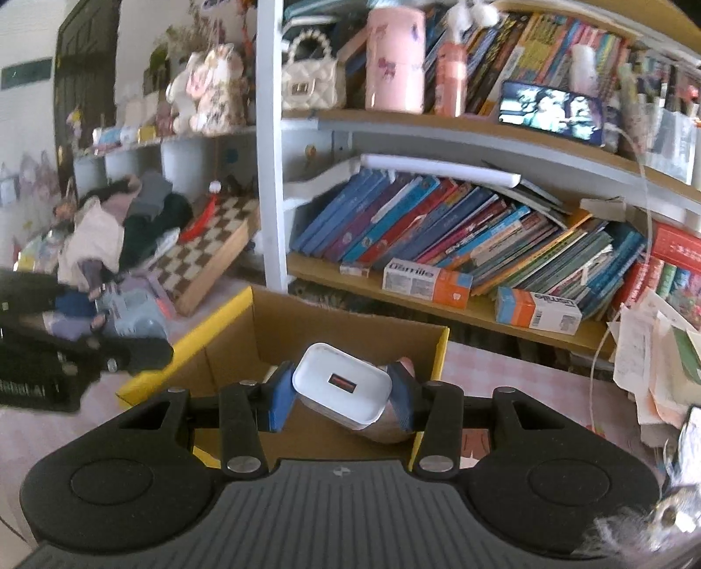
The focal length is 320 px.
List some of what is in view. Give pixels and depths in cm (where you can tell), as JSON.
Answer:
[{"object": "white charger", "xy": [342, 385], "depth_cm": 13.2}, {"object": "open cardboard box", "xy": [351, 433]}]

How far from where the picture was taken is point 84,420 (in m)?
0.308

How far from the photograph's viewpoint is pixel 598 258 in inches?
16.09

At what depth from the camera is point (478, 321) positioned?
19.05 inches

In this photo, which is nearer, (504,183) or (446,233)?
(504,183)

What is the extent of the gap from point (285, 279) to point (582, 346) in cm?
54.6

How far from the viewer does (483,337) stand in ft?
2.048

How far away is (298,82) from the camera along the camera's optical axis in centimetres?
44.9

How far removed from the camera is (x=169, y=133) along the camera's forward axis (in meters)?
0.695

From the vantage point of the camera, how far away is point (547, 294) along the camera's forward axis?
471 mm

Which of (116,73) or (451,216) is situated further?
(116,73)

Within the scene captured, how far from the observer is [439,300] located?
51.4 centimetres

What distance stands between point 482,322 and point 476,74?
39.3 centimetres

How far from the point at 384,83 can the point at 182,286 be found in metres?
0.453

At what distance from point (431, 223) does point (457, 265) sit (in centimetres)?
8.5

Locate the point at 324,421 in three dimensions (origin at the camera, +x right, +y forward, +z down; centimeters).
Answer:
(-1.6, 35.2, 14.8)

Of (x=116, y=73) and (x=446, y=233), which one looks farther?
(x=116, y=73)

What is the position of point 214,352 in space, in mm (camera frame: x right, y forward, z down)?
(-137, 340, 68)
